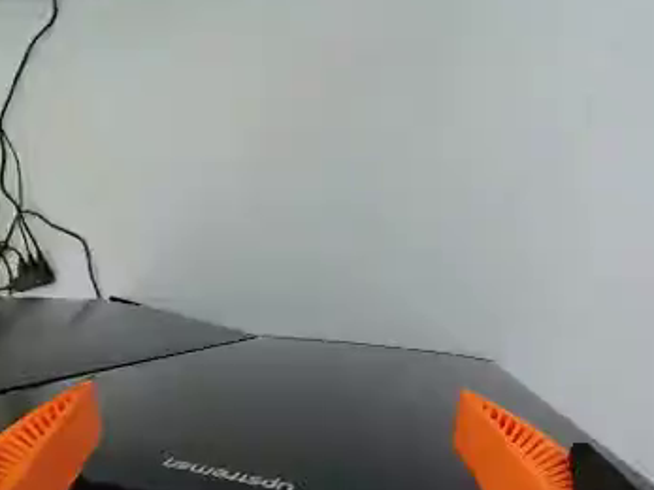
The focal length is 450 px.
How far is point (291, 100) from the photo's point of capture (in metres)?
1.04

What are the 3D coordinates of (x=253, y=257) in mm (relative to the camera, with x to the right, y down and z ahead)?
(-167, 30, 1014)

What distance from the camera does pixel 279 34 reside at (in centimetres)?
106.4

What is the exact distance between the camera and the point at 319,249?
0.98 m

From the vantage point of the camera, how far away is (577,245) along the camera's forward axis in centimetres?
88.7

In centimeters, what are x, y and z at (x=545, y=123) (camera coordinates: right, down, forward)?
(40.9, -22.3, 92.7)

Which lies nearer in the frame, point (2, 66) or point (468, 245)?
point (468, 245)

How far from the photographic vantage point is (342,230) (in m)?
0.98

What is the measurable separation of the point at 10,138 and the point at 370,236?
103.6 centimetres

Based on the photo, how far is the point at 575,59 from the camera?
93.1 centimetres

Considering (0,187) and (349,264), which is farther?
(0,187)

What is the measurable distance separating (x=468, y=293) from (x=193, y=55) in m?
0.83

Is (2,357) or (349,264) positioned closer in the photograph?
(2,357)

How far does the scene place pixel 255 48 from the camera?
1.07 metres

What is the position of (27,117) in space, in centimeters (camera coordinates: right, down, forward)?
(-81.9, -34.8, 120.3)

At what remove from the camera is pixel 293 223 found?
1.00m

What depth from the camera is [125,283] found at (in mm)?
1082

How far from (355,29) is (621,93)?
1.714 ft

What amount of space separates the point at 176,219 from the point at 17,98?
2.021 feet

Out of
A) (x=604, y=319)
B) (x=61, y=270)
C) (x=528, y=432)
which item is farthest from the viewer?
(x=61, y=270)

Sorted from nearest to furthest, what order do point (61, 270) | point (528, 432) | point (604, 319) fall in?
point (528, 432), point (604, 319), point (61, 270)

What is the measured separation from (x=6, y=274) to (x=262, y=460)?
127.0 cm

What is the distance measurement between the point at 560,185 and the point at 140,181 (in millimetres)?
919
